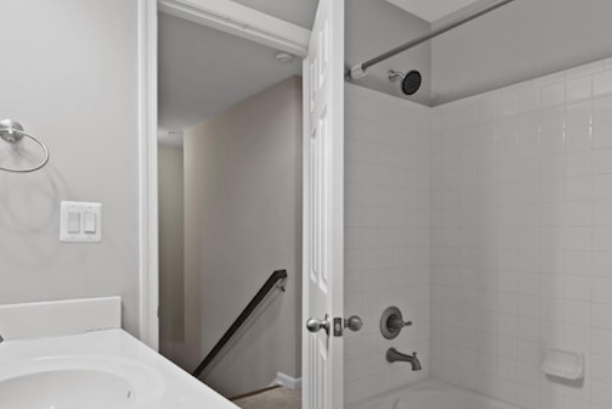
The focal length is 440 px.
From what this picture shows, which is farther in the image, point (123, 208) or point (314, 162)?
point (314, 162)

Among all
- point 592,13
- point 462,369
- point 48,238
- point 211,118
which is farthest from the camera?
point 211,118

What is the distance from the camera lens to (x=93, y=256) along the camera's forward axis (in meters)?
1.35

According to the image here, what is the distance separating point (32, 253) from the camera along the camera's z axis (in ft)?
4.12

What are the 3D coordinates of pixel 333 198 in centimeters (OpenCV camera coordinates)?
(8, -1, 127)

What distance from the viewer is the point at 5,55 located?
49.3 inches

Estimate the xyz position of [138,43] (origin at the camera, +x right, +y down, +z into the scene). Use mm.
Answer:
(-533, -507, 1463)

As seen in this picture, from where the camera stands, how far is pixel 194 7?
1611mm

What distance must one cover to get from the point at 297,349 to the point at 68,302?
2107 mm

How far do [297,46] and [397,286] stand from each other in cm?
122

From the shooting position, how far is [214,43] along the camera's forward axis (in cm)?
266

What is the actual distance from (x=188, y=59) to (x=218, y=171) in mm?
1485

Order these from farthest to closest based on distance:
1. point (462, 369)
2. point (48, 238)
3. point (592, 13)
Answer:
point (462, 369)
point (592, 13)
point (48, 238)

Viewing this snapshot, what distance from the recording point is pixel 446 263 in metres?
2.28

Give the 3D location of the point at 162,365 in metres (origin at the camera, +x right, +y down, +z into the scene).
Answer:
(-0.31, 0.35, 0.94)

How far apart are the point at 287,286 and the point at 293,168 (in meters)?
0.86

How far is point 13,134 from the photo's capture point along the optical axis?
1227 millimetres

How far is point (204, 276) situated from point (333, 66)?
346 centimetres

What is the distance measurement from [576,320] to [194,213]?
3791 mm

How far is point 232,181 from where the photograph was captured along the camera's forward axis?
398cm

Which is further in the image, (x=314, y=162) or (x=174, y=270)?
(x=174, y=270)

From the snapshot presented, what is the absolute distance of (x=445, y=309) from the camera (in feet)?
7.45

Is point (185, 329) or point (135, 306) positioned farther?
point (185, 329)
